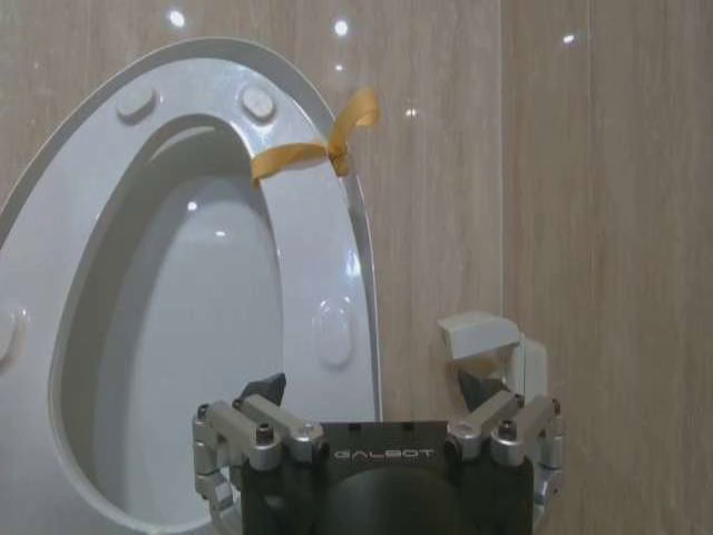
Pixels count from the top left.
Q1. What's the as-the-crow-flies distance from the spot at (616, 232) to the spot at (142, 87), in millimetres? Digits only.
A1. 574

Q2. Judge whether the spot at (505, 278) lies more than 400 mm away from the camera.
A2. Yes.

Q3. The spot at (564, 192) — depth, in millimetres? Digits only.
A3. 561

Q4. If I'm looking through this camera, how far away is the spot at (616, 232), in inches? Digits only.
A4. 17.8

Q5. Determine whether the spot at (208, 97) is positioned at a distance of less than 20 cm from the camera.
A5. No.

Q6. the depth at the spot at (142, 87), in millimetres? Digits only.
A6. 380

